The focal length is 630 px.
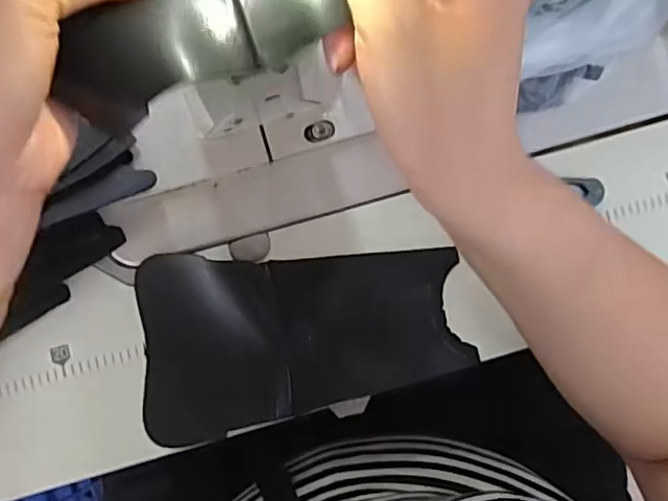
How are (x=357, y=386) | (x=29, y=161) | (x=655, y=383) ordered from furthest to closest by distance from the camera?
(x=357, y=386)
(x=655, y=383)
(x=29, y=161)

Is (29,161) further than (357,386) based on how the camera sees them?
No

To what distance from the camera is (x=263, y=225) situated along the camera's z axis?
396 millimetres

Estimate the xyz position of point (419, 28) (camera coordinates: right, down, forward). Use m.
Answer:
(0.027, -0.070, 0.198)

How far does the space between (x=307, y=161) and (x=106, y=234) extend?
0.131 m

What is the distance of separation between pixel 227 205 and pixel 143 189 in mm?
51

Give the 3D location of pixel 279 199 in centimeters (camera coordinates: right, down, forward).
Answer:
(-3.4, -3.2, 39.4)

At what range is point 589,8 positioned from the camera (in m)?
0.342

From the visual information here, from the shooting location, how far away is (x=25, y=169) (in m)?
0.203

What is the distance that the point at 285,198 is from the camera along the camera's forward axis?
0.394m

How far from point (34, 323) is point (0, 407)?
5.3cm

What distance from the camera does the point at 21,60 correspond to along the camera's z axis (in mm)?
180

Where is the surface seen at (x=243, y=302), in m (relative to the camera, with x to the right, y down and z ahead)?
(-0.055, 0.032, 0.384)

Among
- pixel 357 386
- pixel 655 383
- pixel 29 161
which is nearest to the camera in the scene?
pixel 29 161

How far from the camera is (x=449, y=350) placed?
0.381 meters

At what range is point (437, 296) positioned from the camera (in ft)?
1.271

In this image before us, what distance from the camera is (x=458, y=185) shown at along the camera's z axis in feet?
0.731

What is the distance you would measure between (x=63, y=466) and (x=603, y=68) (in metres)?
0.406

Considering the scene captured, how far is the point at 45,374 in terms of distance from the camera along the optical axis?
1.246 feet

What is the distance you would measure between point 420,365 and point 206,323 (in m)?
0.132

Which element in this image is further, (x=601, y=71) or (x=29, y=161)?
(x=601, y=71)

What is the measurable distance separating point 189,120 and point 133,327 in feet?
0.428
